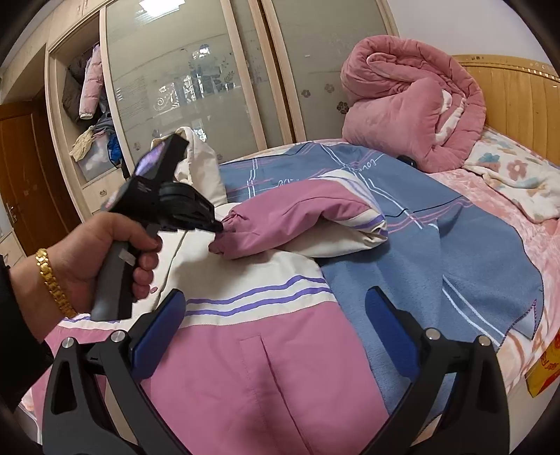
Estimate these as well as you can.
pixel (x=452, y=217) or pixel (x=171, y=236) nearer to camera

Pixel (x=452, y=217)

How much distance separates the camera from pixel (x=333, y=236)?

0.259 m

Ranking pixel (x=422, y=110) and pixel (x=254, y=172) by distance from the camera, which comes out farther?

Pixel (x=254, y=172)

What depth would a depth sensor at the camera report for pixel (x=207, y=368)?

0.161 m

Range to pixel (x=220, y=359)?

0.168 m

